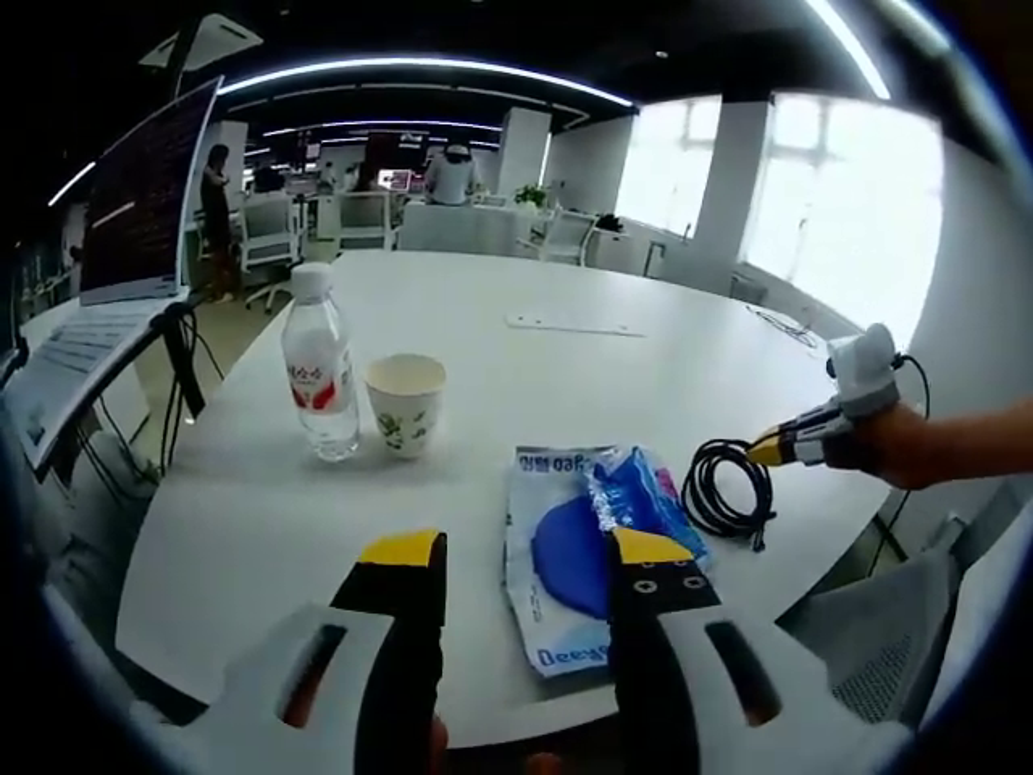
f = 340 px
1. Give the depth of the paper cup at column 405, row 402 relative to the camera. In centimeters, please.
26.3 centimeters
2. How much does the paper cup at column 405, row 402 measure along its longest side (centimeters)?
8.8 centimeters
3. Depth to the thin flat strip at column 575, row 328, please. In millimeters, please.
656 millimeters
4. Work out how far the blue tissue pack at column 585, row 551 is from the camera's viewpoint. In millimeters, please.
240 millimeters
